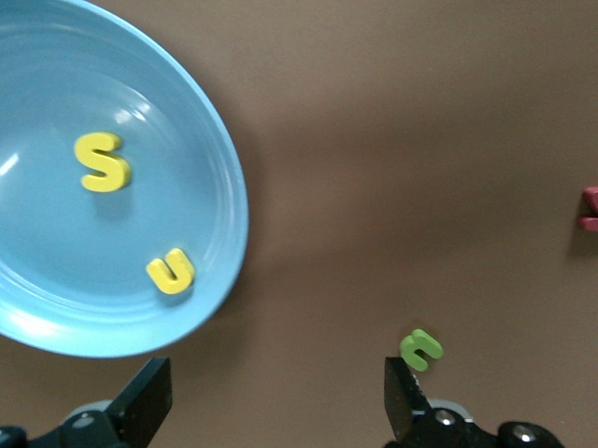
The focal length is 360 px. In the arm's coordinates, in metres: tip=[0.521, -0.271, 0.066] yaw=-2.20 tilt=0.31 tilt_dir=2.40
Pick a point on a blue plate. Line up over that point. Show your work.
Blue plate: pixel (81, 74)
Where the gripper would land: (289, 282)
Error right in the picture: about -0.101 m
Error up in the picture: about 0.125 m
Picture right, in the arm's axes = (cos(yaw), sin(yaw)) = (cos(-2.20), sin(-2.20)) = (-0.589, -0.808)
Picture up, in the arm's axes = (-sin(yaw), cos(yaw)) = (0.808, -0.589)
Move = error right * picture right + error up * picture up = -0.101 * (-0.589, -0.808) + 0.125 * (0.808, -0.589) = (0.160, 0.008) m
Target = tip + move = (0.521, -0.271) + (0.160, 0.008) = (0.681, -0.263) m
Distance to move = sqrt(0.160^2 + 0.008^2) = 0.160 m
Already lined up (within 0.02 m)? 0.160 >= 0.02, so no
